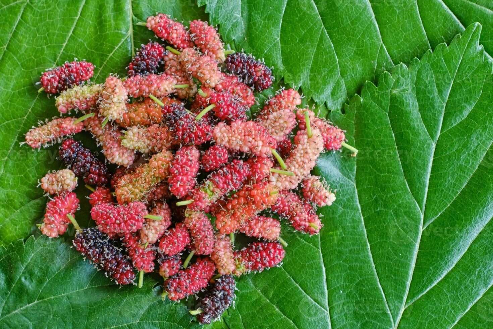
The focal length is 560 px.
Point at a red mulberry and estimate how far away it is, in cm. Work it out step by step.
Pixel: (244, 137)
Edge pixels: (213, 130), (276, 145)
Size in pixels = sqrt((276 - 213)^2 + (145 - 130)^2) = 65 px
Real size: about 2.5 cm
Depth = focal length * real size / size in pixels = 560 * 2.5 / 65 = 21.5 cm
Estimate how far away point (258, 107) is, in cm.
23.8
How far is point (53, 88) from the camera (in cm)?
23.0
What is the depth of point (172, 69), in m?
0.230
